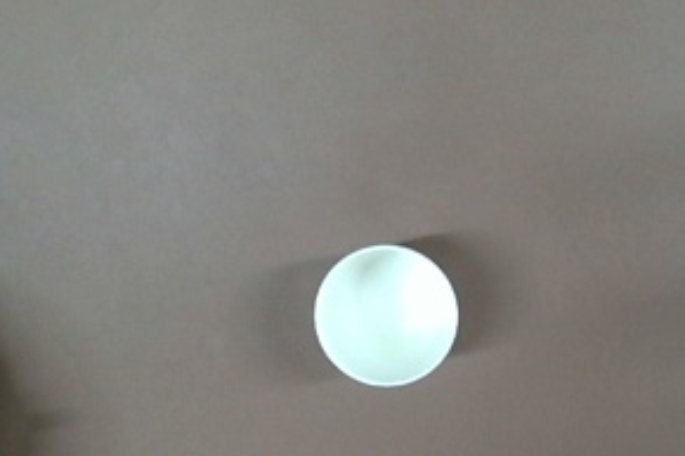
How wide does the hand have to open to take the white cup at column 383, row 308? 7.6cm
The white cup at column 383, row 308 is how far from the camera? 49.2cm
